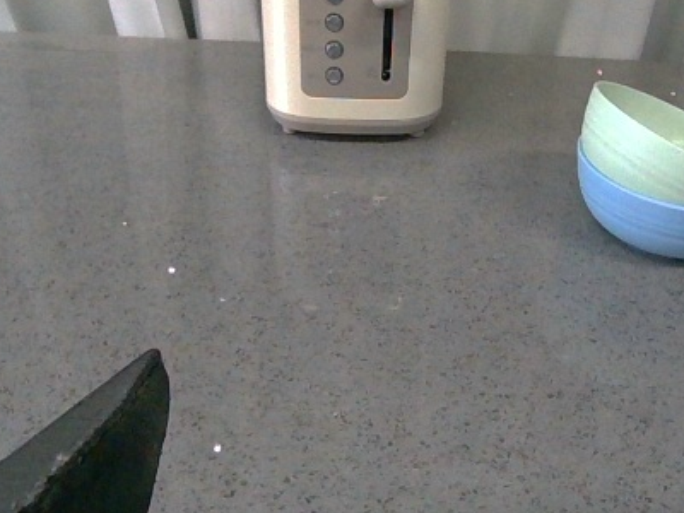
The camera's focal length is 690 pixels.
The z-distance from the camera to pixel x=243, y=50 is 77.1 cm.
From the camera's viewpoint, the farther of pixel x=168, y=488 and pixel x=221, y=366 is pixel x=221, y=366.
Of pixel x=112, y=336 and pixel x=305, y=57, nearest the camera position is pixel x=112, y=336.
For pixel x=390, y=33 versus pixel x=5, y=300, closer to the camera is pixel x=5, y=300.
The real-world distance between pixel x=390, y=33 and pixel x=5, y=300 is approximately 32.1 cm.
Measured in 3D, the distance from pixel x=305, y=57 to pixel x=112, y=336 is 26.6 cm.
